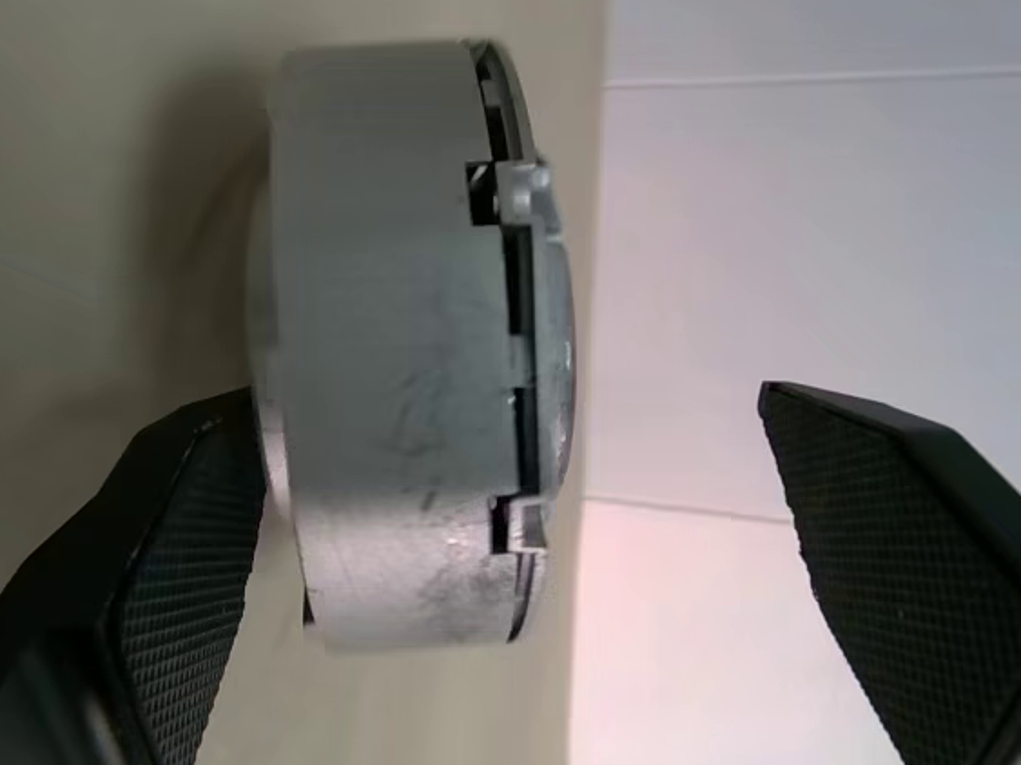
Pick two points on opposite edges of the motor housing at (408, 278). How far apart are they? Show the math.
Physical span ≈ 8.5 cm
Endpoints: (395, 43), (430, 644)
Span in the image = √((430 − 395)² + (644 − 43)²) = 602 px
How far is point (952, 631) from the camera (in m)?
0.07
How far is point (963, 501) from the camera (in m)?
0.06
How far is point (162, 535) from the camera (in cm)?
6.4
